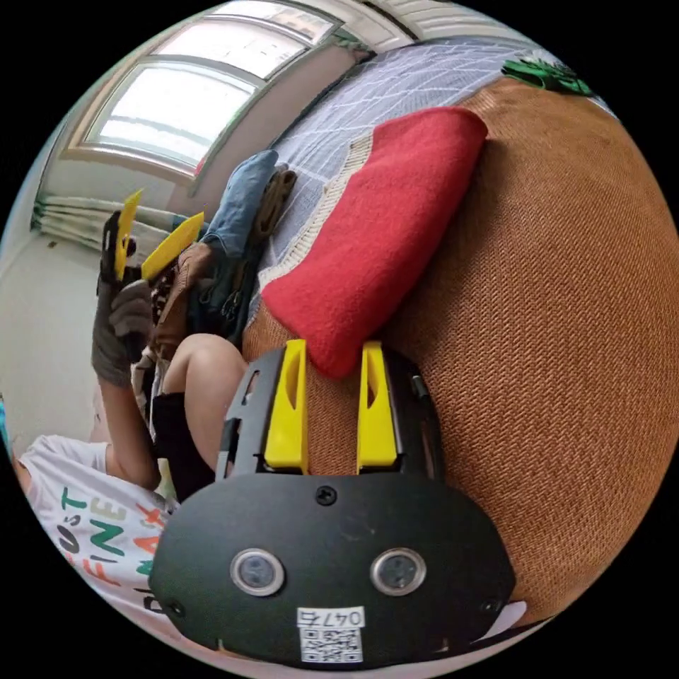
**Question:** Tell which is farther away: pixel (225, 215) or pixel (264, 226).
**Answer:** Pixel (264, 226).

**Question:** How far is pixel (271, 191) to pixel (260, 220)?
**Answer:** Around 12.0 cm.

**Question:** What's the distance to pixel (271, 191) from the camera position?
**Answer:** Around 48.2 cm.

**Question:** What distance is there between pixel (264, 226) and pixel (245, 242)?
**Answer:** Around 10.2 cm.

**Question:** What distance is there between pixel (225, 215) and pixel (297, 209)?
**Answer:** Around 20.8 cm.

